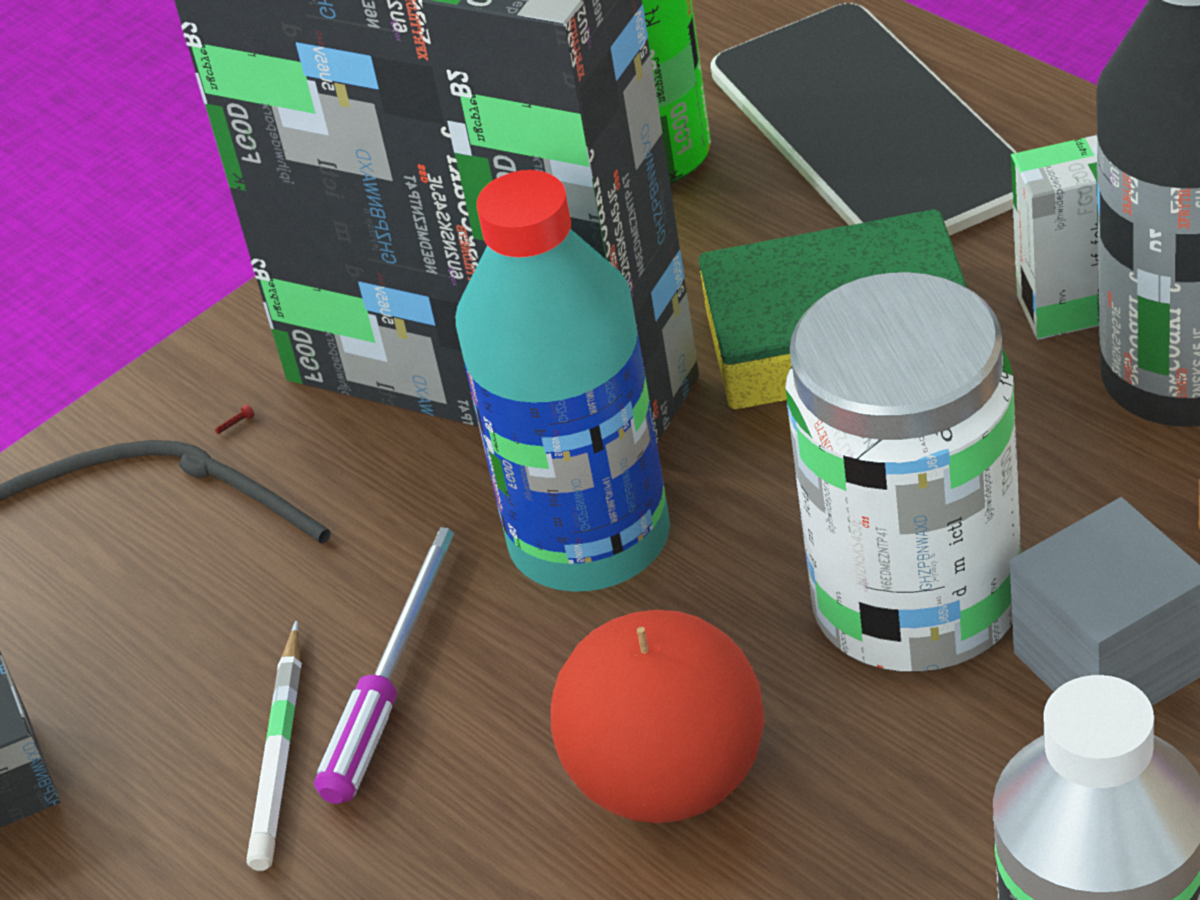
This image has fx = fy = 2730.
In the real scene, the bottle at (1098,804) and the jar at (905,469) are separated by 153 mm, point to point.
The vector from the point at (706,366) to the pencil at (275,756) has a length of 244 mm.
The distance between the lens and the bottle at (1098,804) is 762 mm.
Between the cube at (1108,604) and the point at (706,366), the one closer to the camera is the cube at (1108,604).
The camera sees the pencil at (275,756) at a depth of 954 mm.
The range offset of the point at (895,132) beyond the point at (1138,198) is 203 mm.
